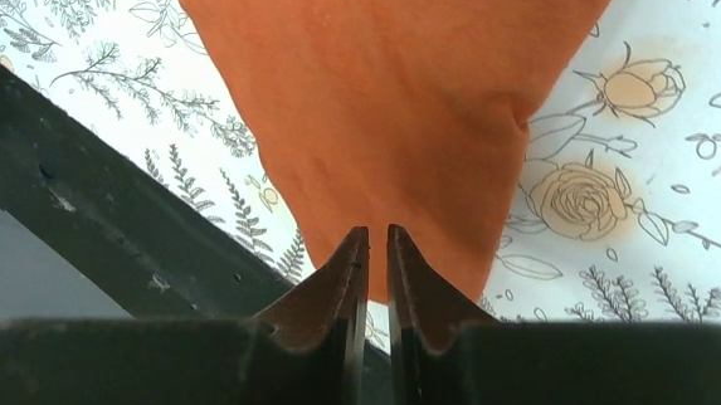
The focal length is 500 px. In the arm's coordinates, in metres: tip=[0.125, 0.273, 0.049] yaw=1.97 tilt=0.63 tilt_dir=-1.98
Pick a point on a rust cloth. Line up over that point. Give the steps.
Rust cloth: pixel (388, 14)
Spot straight below the gripper: (409, 203)
Offset right in the image ≈ -0.010 m
Offset up in the image ≈ 0.062 m
Image right, in the arm's axes = (cos(yaw), sin(yaw)) = (cos(1.97), sin(1.97)) = (-0.389, 0.921)
Image up, in the arm's axes = (-sin(yaw), cos(yaw)) = (-0.921, -0.389)
Move = offset right × image right + offset up × image up = -0.010 × (-0.389, 0.921) + 0.062 × (-0.921, -0.389) = (-0.053, -0.033) m
Target = tip + move = (0.125, 0.273) + (-0.053, -0.033) = (0.072, 0.240) m
Length of the move = √((-0.053)² + (-0.033)²) = 0.062 m
Lined up before the move (within 0.02 m)? 0.062 ≥ 0.02, so no
